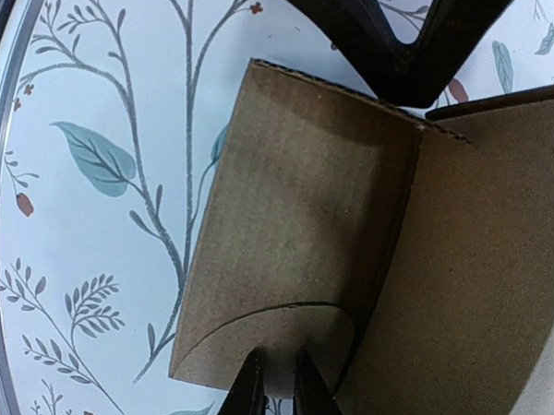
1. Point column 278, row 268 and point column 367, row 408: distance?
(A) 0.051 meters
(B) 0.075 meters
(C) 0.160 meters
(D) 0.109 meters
(A) 0.051 meters
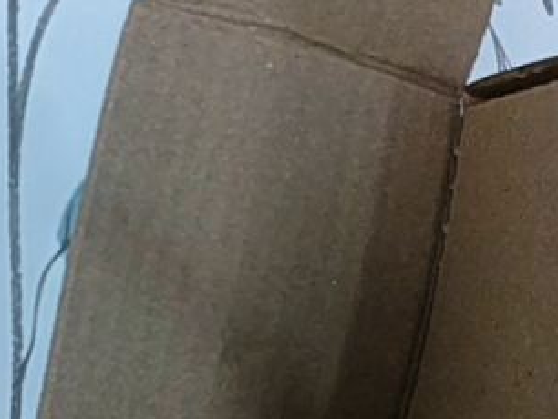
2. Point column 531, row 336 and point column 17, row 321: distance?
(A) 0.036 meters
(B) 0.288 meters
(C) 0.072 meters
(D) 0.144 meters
(C) 0.072 meters
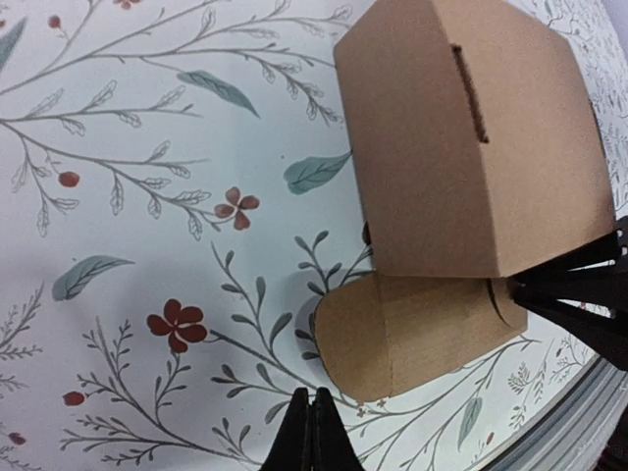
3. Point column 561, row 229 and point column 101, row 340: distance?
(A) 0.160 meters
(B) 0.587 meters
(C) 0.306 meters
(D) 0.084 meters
(A) 0.160 meters
